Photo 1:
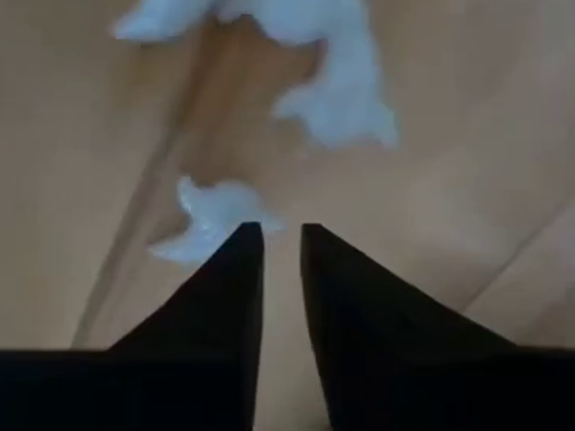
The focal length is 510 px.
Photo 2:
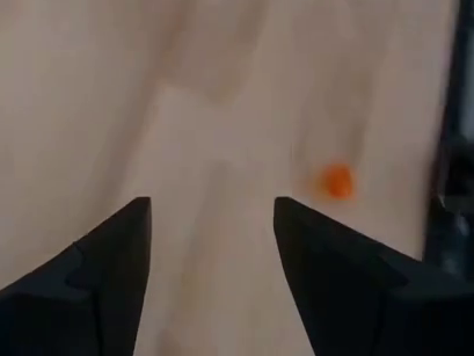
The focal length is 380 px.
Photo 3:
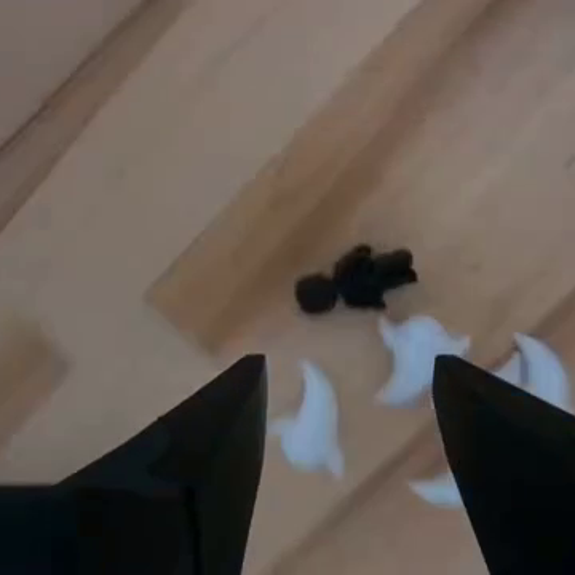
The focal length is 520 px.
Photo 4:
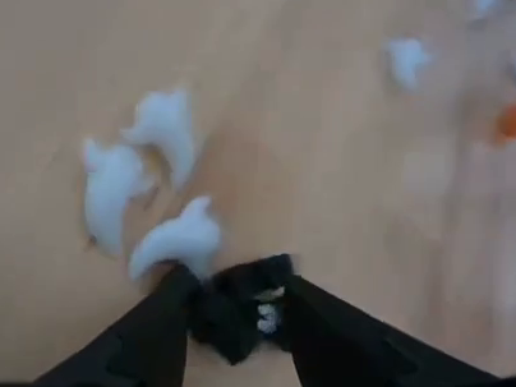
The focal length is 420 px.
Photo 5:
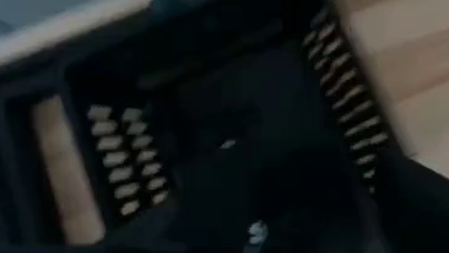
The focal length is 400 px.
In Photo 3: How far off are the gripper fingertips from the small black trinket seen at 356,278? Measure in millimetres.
Estimated at 46 mm.

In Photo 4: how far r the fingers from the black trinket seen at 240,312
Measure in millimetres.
My estimate: 21 mm.

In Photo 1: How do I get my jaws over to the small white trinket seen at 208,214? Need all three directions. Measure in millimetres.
The small white trinket seen at 208,214 is 19 mm to the left, 1 mm up and 15 mm forward.

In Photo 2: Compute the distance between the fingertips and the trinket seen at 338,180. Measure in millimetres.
Something like 160 mm.

